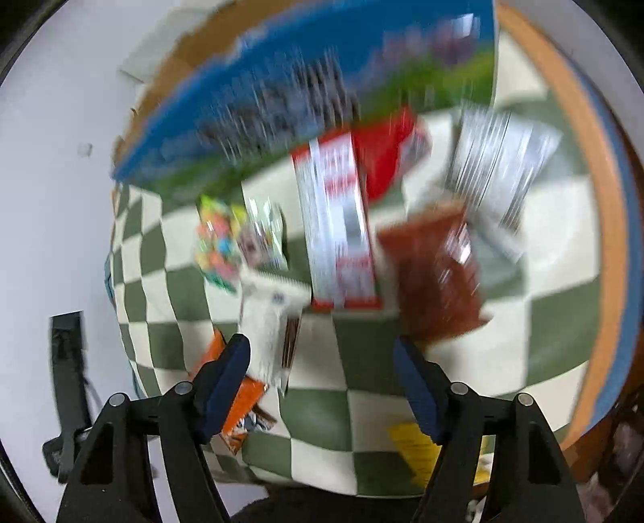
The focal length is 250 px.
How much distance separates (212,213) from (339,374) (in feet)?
0.69

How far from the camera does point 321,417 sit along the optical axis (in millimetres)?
216

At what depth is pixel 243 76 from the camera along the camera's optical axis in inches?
4.44

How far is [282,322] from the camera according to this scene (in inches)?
8.84

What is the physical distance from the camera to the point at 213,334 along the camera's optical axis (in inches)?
10.25

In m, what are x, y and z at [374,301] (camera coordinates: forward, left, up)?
(0.186, -0.042, -0.022)

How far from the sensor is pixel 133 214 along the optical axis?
1.116 feet

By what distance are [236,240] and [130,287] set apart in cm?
26.2

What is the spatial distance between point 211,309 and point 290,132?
200 millimetres

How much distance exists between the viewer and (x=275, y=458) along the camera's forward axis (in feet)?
0.81

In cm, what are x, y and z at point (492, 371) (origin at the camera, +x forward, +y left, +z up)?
(14.6, -13.4, -7.6)

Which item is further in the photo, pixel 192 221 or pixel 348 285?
pixel 192 221

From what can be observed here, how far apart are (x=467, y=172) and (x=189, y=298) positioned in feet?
1.02

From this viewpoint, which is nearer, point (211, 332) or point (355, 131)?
point (355, 131)

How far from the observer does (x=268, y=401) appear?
0.792 ft

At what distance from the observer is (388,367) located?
188 mm

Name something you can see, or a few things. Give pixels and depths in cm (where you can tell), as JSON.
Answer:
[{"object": "brown packet", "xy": [434, 277], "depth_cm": 15.5}, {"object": "red-and-white packet", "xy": [337, 225], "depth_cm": 19.2}, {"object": "white packet", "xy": [270, 321], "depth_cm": 23.0}, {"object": "white wall", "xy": [52, 161]}, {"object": "silvery packet", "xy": [498, 169], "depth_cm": 13.5}, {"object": "candy bag", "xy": [217, 241], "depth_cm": 25.1}]
